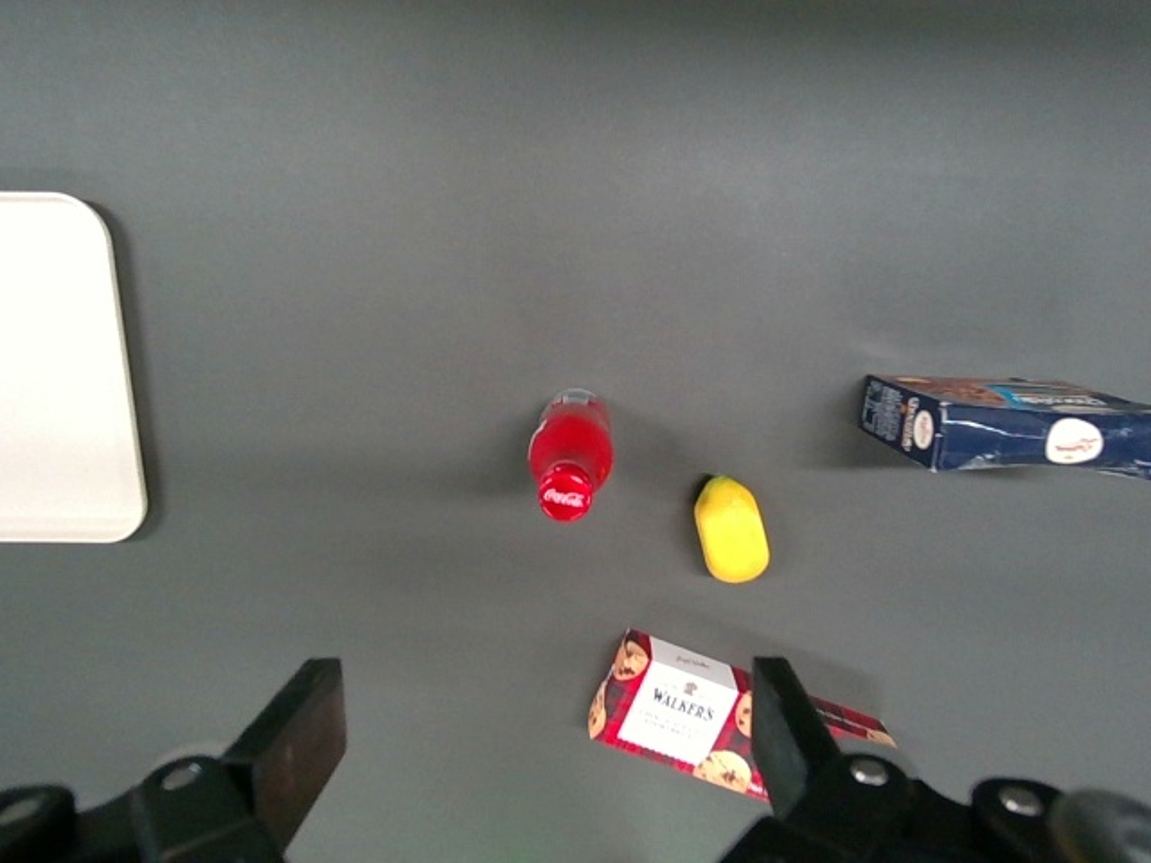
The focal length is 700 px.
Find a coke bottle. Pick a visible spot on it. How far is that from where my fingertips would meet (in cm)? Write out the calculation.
Where the fingertips would meet: pixel (540, 670), depth ≈ 15.5 cm
Coke bottle: pixel (569, 450), depth ≈ 38.8 cm
Forward = object depth - fingertip depth = 38.8 - 15.5 = 23.3 cm
Right of the fingertips ≈ 0.1 cm
Down from the fingertips ≈ -4.3 cm
Distance = √(forward² + right² + down²) = √(23.3² + 0.1² + (-4.3)²) = 23.7 cm
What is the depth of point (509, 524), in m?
0.549
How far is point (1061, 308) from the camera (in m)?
0.510
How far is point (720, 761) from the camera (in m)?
0.545
